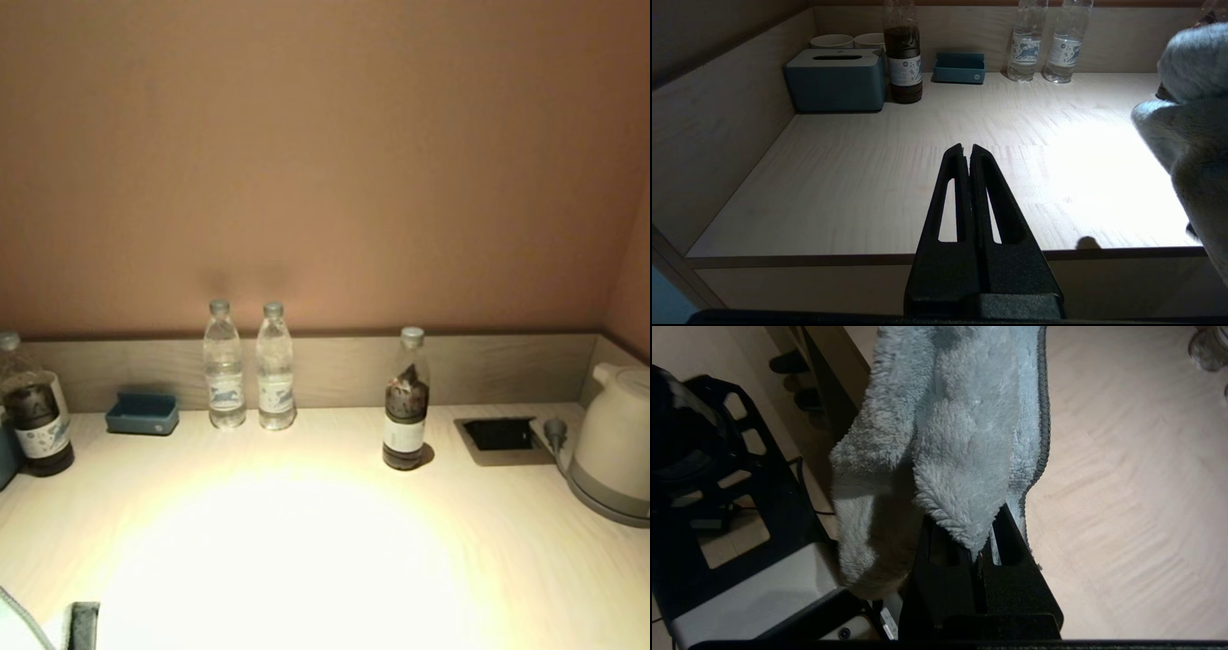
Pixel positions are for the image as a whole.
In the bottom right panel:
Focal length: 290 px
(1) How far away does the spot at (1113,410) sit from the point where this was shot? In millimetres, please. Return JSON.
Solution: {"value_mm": 387}
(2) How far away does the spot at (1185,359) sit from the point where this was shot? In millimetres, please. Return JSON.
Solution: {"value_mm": 443}
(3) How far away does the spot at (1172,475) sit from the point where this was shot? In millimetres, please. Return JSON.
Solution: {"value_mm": 371}
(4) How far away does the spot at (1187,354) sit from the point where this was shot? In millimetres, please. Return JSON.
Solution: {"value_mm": 448}
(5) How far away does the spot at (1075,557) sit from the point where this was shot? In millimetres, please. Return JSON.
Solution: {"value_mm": 317}
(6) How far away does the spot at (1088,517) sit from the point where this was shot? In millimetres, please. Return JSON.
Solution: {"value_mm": 334}
